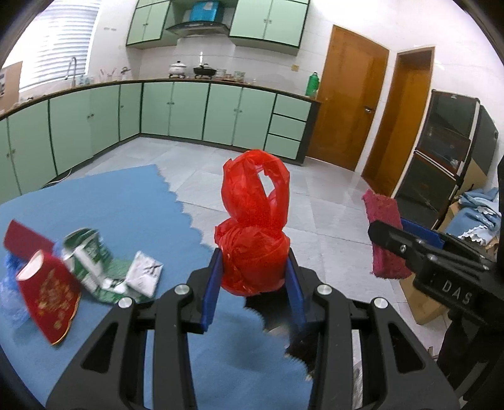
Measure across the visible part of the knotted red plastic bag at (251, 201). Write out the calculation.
Real size ≈ 9.5 cm
Opposite edges: (251, 149), (252, 296)
Apparent size = sqrt((252 - 251)^2 + (296 - 149)^2) = 147 px
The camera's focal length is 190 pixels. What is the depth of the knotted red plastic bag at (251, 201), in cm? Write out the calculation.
Distance = focal length * real size / apparent size = 190 * 9.5 / 147 = 12.3 cm
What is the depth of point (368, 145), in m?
2.35
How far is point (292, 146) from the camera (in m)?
2.05
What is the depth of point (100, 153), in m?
1.54
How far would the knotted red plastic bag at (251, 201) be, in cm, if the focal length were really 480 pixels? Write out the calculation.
Distance = focal length * real size / apparent size = 480 * 9.5 / 147 = 31.0 cm
